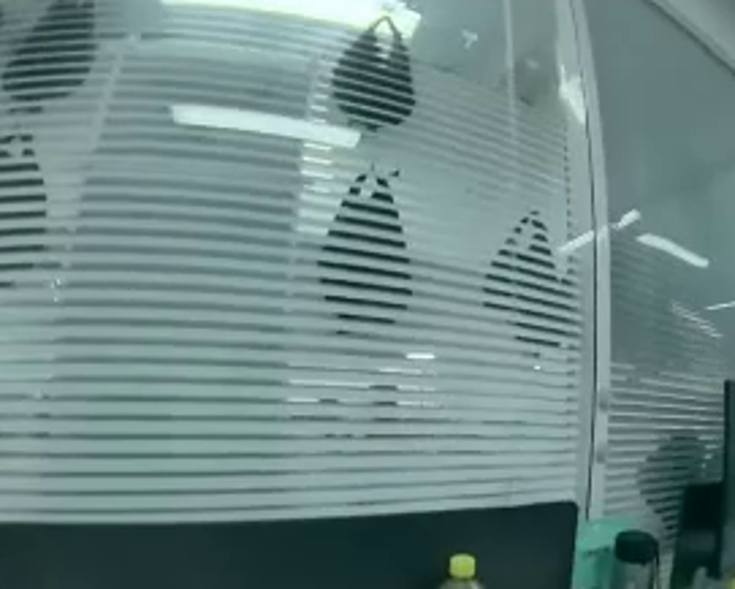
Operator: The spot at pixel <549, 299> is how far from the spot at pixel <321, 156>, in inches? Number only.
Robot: 16.6
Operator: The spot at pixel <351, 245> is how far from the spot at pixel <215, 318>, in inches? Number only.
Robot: 8.2
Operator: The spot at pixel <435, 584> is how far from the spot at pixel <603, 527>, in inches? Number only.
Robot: 12.9
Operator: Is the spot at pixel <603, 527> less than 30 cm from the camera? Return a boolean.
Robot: false
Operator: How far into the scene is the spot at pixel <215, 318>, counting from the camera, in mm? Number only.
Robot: 528
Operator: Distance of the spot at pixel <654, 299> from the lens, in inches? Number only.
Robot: 28.5
